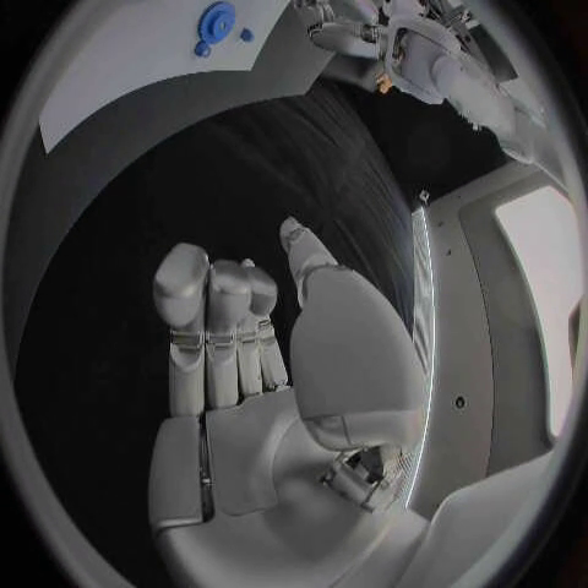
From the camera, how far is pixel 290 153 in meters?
0.831

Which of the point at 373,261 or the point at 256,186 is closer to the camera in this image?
the point at 256,186

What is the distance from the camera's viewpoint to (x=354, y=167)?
1.281 meters

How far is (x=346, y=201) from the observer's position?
42.21 inches

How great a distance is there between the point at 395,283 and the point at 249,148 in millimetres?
1461

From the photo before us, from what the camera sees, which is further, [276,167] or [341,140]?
[341,140]

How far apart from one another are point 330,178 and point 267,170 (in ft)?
1.671

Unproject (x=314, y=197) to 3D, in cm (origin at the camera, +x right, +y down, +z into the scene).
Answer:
(14.0, -43.6, 87.8)

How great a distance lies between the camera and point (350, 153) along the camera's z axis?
1.305 meters

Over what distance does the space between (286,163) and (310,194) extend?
19.4cm

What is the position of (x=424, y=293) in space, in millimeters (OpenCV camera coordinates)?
(1694, -1, 1680)

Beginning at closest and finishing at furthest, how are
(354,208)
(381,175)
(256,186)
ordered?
(256,186) < (354,208) < (381,175)

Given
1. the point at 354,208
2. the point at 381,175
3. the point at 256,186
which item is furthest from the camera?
the point at 381,175

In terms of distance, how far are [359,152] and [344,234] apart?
1103 millimetres

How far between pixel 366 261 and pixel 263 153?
0.873 meters

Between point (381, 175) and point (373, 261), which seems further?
point (381, 175)

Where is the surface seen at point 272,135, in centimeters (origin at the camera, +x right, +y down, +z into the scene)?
(-9.6, -71.4, 77.0)

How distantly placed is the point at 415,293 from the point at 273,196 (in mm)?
1967

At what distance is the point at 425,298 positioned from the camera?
1.644 m

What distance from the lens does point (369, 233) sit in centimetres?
120.7

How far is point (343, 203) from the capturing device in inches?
41.31

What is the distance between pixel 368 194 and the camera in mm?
1340

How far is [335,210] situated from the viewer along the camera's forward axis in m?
0.977
